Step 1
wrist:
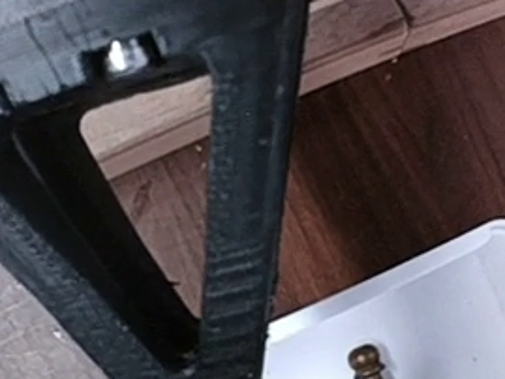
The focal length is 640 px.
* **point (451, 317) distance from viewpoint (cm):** 21.3
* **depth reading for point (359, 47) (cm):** 21.2
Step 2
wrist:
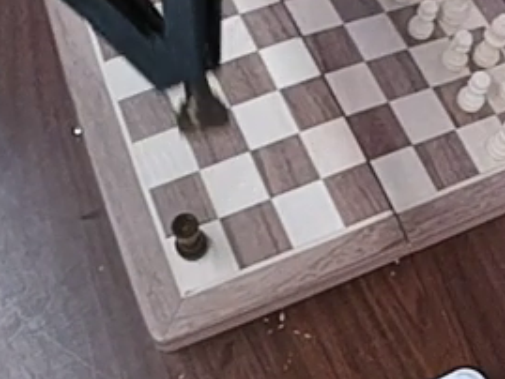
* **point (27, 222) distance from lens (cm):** 36.4
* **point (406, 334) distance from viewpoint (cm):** 33.6
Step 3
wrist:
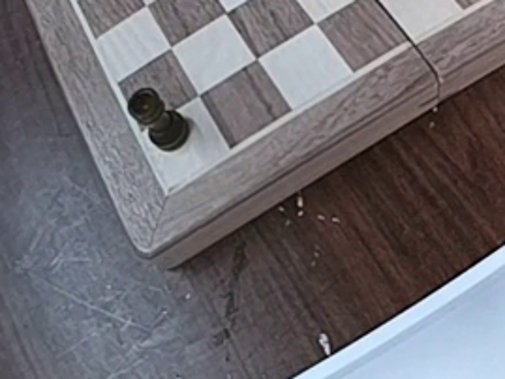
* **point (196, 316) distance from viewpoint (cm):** 26.9
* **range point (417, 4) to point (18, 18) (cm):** 23.0
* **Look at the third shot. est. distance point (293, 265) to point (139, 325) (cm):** 7.3
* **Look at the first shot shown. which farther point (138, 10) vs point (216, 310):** point (216, 310)
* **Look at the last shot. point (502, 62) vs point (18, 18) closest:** point (502, 62)
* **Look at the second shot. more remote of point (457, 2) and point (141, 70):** point (457, 2)
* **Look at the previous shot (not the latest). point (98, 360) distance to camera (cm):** 33.2
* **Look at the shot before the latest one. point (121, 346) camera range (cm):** 33.5
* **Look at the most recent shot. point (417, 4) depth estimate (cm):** 26.2
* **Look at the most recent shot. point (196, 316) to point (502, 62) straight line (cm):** 17.4
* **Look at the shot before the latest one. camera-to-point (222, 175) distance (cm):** 34.8
